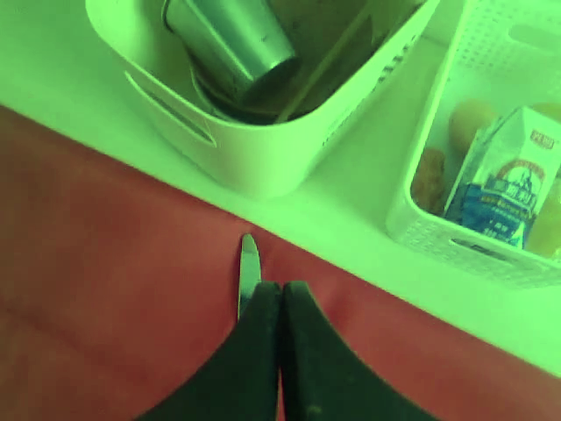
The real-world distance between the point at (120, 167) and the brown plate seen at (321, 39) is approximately 20 cm.
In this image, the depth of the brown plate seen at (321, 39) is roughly 35 cm.
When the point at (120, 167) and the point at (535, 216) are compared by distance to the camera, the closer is the point at (535, 216).
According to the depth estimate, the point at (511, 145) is 30 cm from the camera.
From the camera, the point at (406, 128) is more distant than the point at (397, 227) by 7 cm.
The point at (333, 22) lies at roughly 35 cm from the camera.
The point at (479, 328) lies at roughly 33 cm from the camera.
